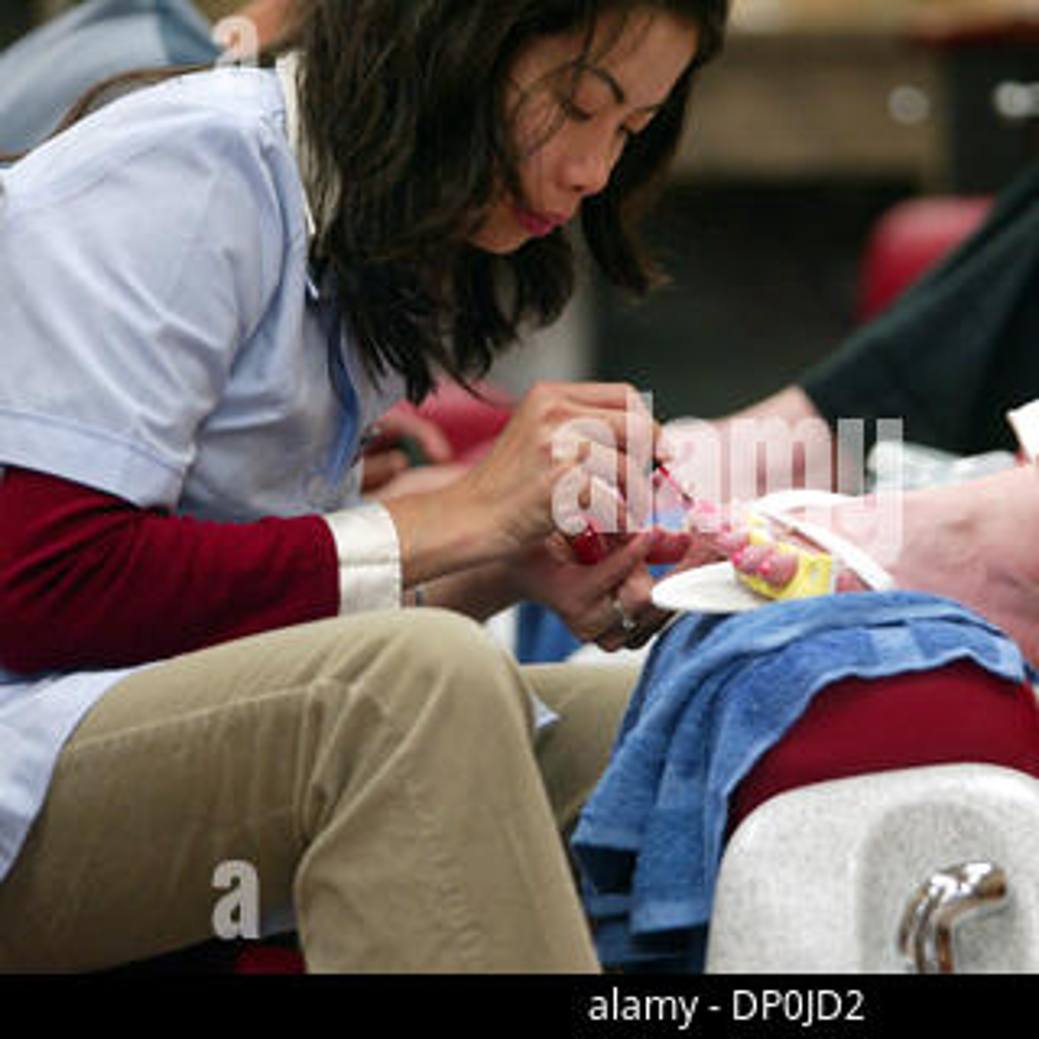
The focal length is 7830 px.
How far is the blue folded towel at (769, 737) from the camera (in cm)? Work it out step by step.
Endpoints: (582, 902), (1020, 651)
Real size ≈ 22.6 cm
Size in the image = √((1020 − 582)² + (902 − 651)²) = 505 px
Distance = focal length × real size / size in the image = 7830 × 22.6 / 505 = 350.4 cm
